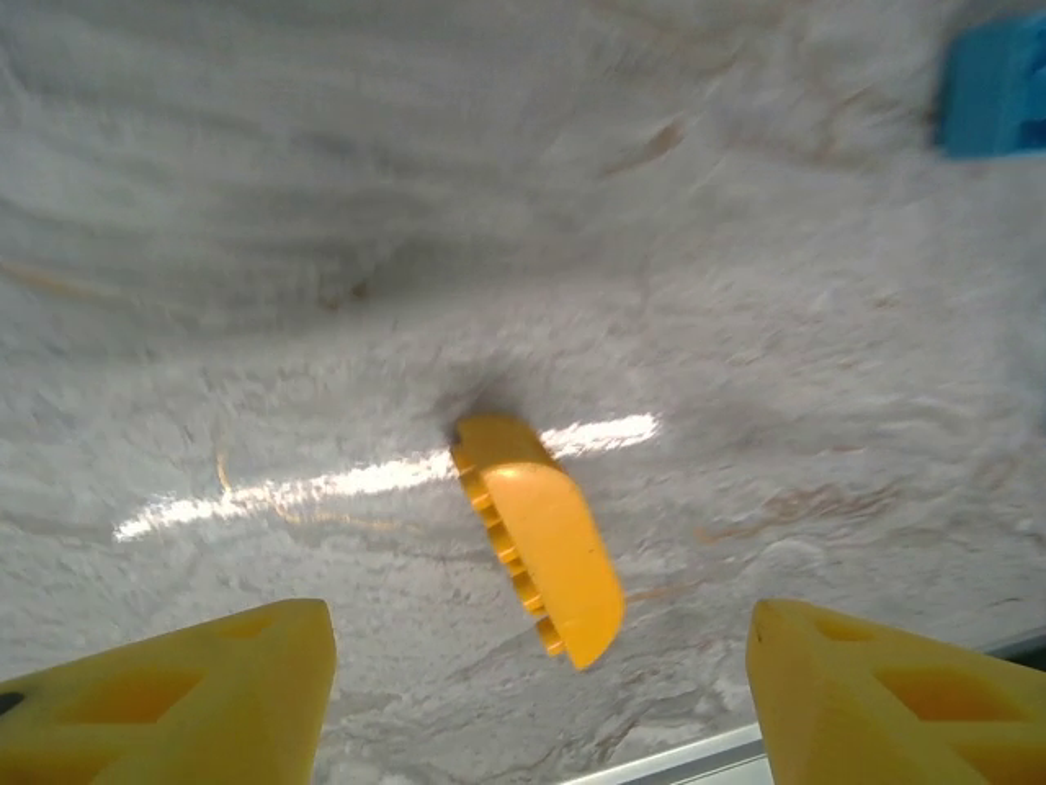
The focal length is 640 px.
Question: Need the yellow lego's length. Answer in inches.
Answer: I'd say 2.7 inches.

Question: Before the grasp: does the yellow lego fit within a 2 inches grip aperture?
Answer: yes

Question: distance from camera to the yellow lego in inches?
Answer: About 5.7 inches.

